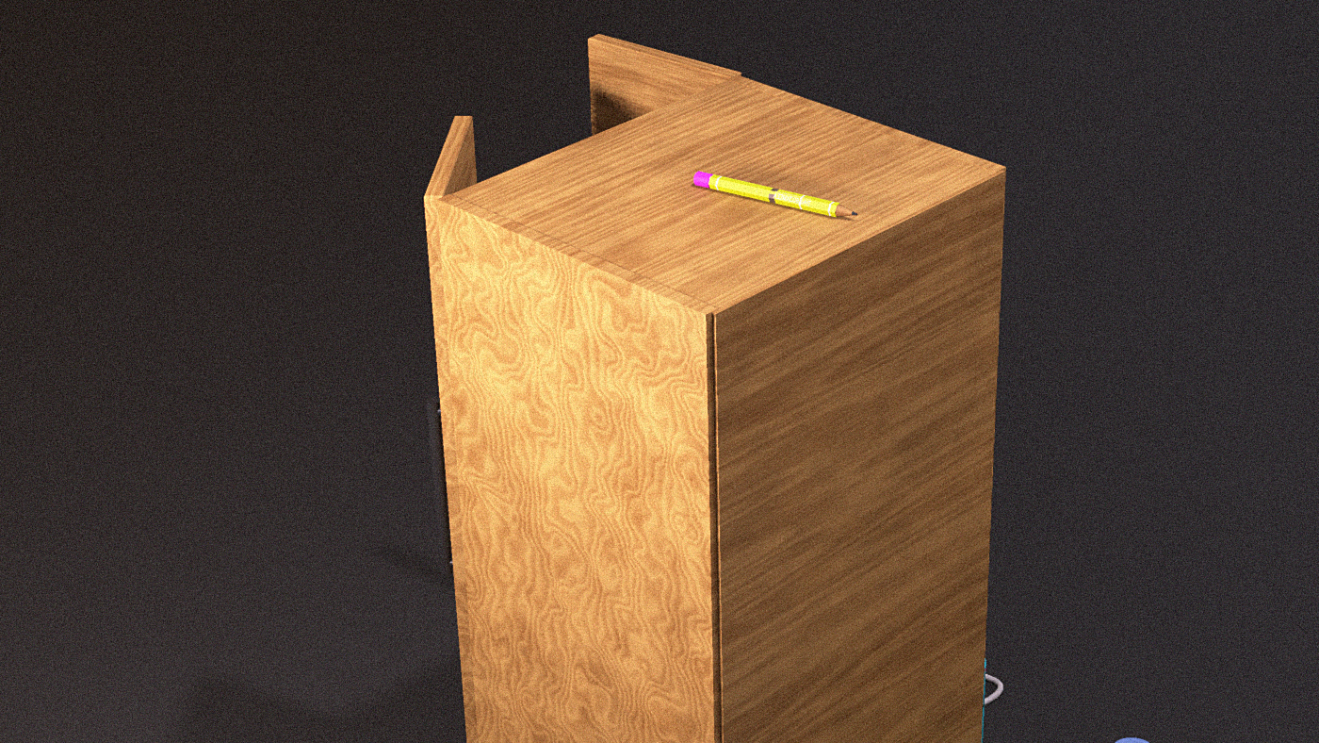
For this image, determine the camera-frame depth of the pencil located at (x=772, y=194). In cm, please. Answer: It's roughly 180 cm from the lens.
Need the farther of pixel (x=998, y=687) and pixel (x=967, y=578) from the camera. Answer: Pixel (x=998, y=687) is deeper.
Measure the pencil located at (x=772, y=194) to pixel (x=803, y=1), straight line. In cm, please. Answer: Roughly 227 cm.
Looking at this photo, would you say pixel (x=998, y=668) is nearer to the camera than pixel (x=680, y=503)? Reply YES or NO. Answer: NO
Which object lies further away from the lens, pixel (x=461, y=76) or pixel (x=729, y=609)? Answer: Pixel (x=461, y=76) is more distant.
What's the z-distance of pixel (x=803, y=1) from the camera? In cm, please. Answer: It's 401 cm away.
